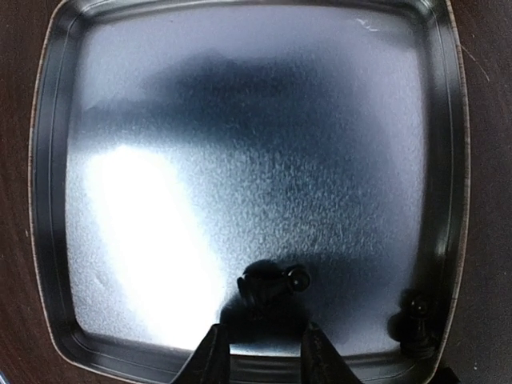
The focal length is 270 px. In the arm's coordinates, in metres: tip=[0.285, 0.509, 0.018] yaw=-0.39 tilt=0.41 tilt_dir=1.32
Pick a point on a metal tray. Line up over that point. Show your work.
Metal tray: pixel (214, 138)
Going straight down, the gripper lands at: (264, 333)
Gap right in the image ~ -0.016 m
Gap up in the image ~ 0.073 m
Image right, in the arm's axes = (cos(yaw), sin(yaw)) = (cos(-0.39), sin(-0.39)) = (0.925, -0.380)
Image up, in the arm's axes = (-sin(yaw), cos(yaw)) = (0.380, 0.925)
Move = gap right * image right + gap up * image up = -0.016 * (0.925, -0.380) + 0.073 * (0.380, 0.925) = (0.013, 0.074) m
New position = tip + move = (0.285, 0.509) + (0.013, 0.074) = (0.298, 0.583) m
Distance to move = sqrt(0.013**2 + 0.074**2) = 0.075 m
Lined up before the move (within 0.02 m)? 0.075 >= 0.02, so no
